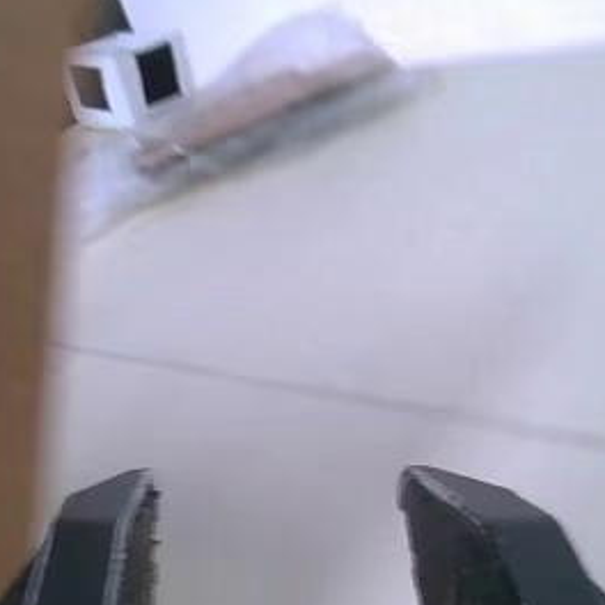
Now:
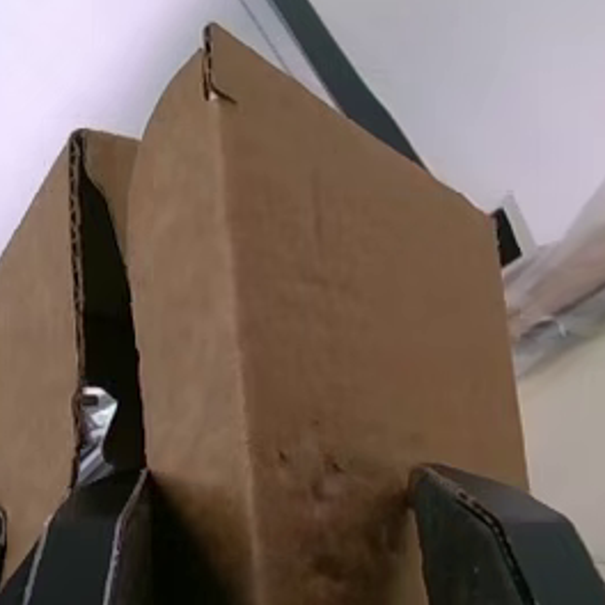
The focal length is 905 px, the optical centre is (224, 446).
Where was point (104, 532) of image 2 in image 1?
on the gripper
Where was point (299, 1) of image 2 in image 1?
out of view
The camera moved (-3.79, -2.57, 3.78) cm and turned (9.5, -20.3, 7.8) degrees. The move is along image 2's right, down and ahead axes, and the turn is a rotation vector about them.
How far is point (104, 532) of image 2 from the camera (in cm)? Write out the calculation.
In image 1: it moves with the camera, so can't triangulate
Estimated depth ~ 7.6 cm
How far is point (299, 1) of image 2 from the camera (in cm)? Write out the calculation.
In image 1: out of view, so can't triangulate
Estimated depth ~ 111.1 cm
